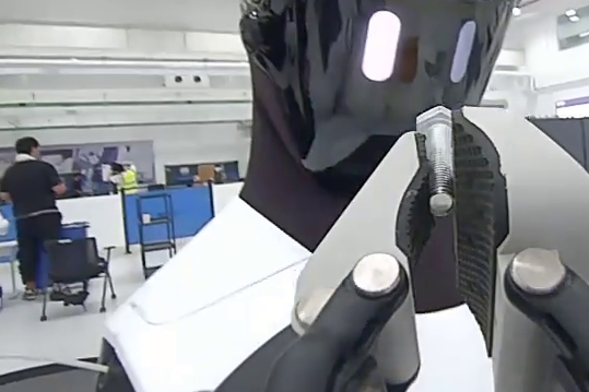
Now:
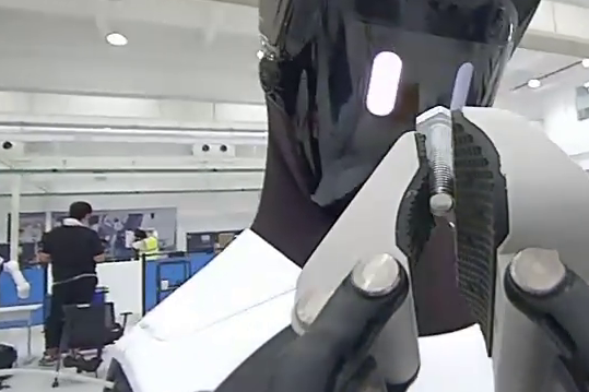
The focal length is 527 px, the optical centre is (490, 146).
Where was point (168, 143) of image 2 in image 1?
[139, 75]
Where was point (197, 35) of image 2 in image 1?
out of view
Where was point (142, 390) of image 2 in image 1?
[138, 376]
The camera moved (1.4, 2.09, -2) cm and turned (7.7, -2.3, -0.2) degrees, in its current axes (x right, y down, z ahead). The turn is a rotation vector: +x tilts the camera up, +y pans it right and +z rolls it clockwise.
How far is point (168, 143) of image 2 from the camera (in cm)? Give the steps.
In image 1: (139, 75)
Lens distortion: small
Corrected for the turn = (139, 75) rotated by (-7.7, 2.3, 0.2) degrees = (172, 146)
Shift in x = 172 - 168 = 4 px, too small to triangulate
Depth by eye ~ 581.7 cm
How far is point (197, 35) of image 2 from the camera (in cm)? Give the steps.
In image 1: out of view, so can't triangulate
Depth by eye ~ 575.1 cm
